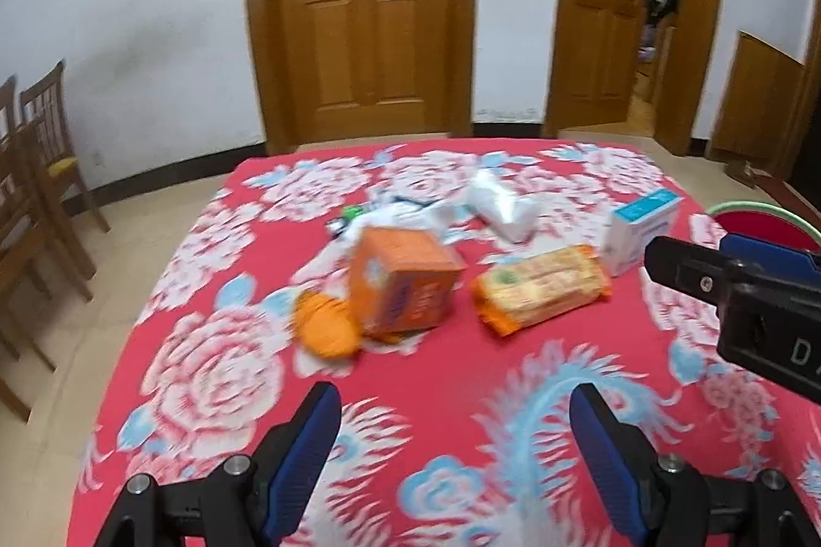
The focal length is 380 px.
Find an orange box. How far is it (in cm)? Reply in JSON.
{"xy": [403, 281], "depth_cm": 19.3}
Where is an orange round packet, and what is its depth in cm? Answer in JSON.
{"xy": [326, 328], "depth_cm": 20.0}
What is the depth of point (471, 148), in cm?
43.3
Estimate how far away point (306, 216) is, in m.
0.321
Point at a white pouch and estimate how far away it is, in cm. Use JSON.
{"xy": [502, 206], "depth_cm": 29.1}
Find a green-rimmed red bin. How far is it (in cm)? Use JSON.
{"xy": [768, 225], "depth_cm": 41.4}
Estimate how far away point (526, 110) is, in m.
1.642
